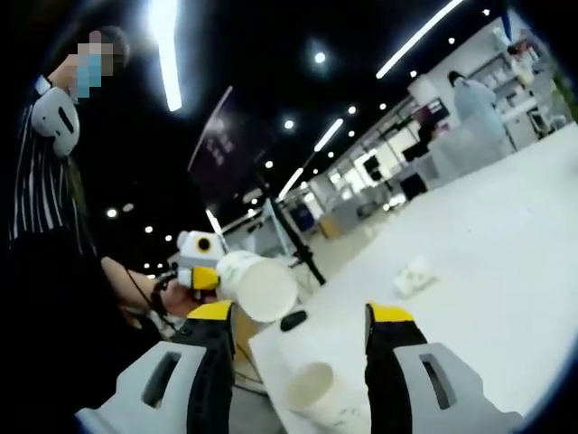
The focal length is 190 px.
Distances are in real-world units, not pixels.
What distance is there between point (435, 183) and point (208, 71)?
2913mm

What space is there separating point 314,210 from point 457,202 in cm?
467.3

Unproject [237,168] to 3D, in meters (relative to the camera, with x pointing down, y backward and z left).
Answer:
(-0.209, -0.732, 0.247)

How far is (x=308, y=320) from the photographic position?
0.51 meters

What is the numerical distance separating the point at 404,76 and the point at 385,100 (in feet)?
3.20

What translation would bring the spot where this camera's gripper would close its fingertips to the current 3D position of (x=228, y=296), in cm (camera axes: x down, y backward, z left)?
(1.4, -2.9, 7.5)

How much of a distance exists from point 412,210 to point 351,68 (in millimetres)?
3243

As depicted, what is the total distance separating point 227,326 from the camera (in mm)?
78

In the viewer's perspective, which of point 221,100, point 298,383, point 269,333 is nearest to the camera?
point 298,383

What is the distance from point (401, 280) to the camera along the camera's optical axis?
33.9 cm

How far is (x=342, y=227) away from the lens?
205.24 inches

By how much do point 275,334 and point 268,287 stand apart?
1.576ft

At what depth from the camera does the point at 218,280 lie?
178mm

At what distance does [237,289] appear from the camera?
0.14 metres

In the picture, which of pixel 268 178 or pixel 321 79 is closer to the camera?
pixel 321 79

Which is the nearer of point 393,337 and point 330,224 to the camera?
point 393,337

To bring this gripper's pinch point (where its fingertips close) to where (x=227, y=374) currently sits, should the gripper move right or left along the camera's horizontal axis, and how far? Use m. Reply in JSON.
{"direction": "left", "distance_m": 0.041}

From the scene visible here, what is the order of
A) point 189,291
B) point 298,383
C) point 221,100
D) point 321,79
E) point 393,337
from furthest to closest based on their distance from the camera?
1. point 321,79
2. point 221,100
3. point 189,291
4. point 298,383
5. point 393,337

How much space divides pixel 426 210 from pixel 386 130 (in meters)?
5.13

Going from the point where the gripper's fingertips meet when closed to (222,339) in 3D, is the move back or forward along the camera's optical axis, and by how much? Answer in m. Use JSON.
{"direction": "back", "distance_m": 0.060}

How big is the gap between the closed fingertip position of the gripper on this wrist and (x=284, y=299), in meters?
0.04

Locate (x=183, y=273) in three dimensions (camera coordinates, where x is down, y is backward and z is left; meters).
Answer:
(0.082, -0.248, 0.176)

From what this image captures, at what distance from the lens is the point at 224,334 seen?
72mm

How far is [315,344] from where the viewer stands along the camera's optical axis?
0.37 meters

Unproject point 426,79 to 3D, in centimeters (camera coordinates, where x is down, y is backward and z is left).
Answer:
(-340.9, -288.6, -309.2)

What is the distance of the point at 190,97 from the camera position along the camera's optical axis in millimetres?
1766

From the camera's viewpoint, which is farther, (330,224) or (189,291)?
(330,224)
